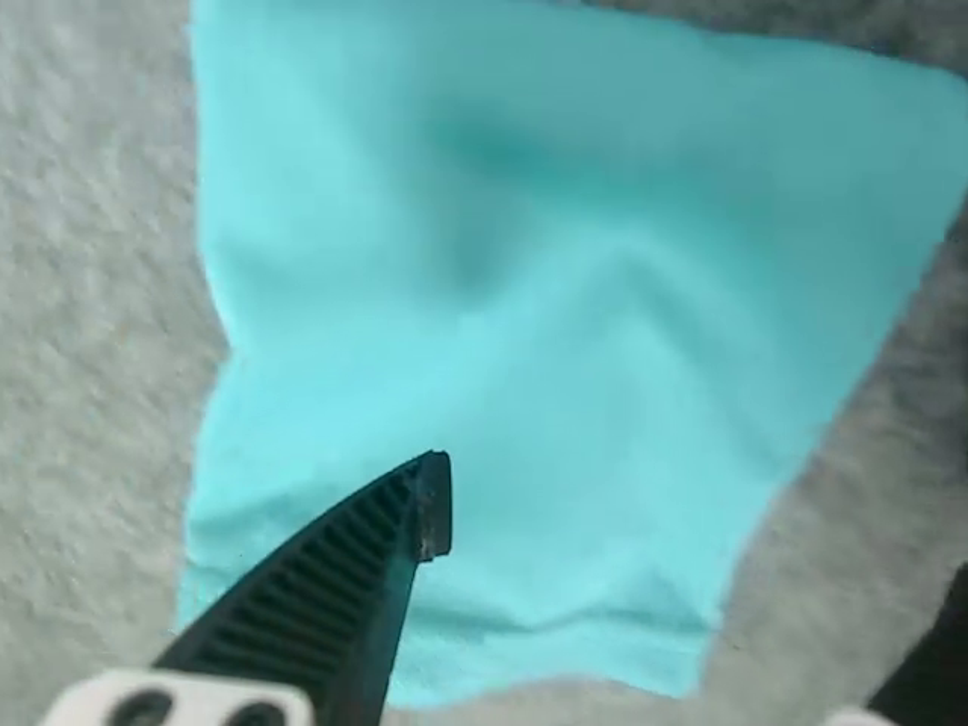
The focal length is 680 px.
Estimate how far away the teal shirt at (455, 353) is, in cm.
17.6
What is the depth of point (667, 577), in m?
0.198
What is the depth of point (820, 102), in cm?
15.1
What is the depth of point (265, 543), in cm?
20.6
